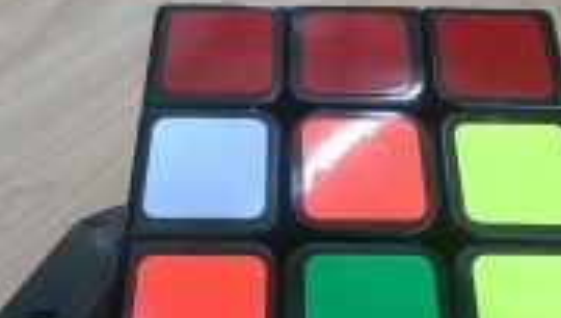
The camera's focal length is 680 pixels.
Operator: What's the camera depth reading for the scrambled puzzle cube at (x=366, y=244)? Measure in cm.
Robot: 8.3cm
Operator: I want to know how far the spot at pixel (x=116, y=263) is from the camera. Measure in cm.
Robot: 8.4cm
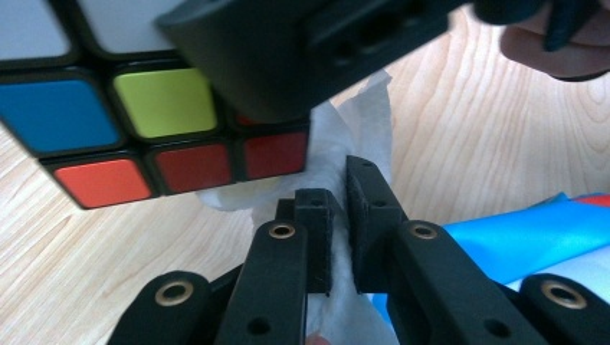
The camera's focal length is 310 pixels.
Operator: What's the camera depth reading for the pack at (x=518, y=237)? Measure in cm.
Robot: 9.7cm
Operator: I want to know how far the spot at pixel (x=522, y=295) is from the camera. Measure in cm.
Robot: 6.3cm
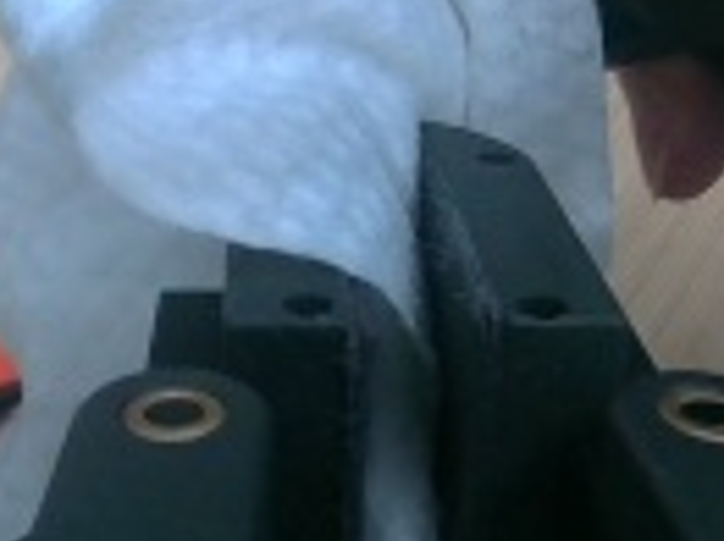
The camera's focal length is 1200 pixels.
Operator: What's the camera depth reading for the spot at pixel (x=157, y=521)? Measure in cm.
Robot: 6.1cm
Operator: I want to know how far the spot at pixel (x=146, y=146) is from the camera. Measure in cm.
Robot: 8.6cm
